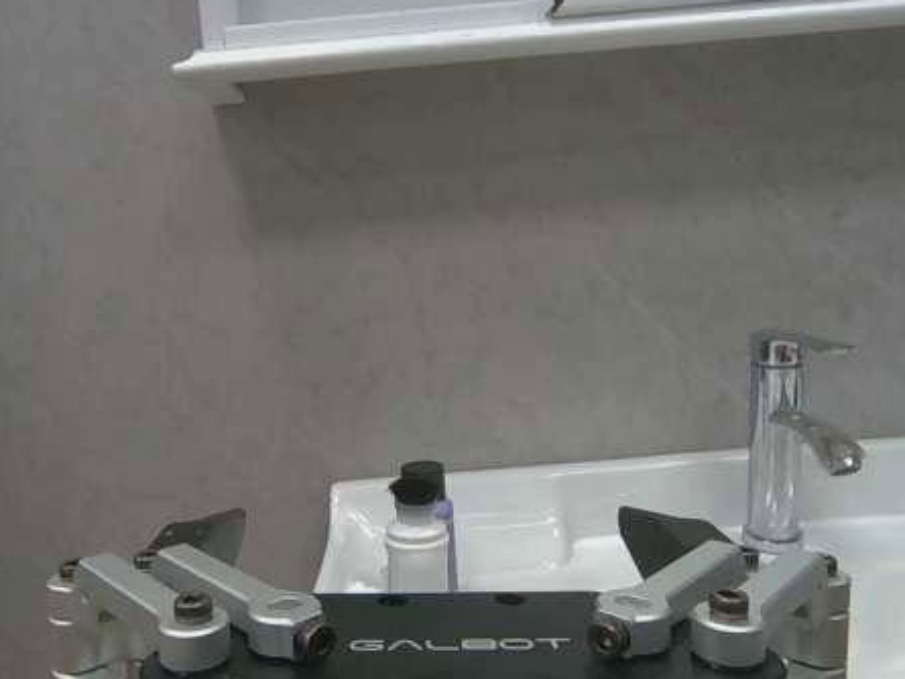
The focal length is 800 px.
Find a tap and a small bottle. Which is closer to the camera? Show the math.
Tap: at (783, 429), depth ~ 66.9 cm
Small bottle: at (417, 537), depth ~ 49.6 cm
Compare the depths: 49.6 < 66.9
Answer: small bottle
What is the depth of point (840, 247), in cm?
74.0
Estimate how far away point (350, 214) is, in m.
0.74
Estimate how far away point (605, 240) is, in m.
0.74
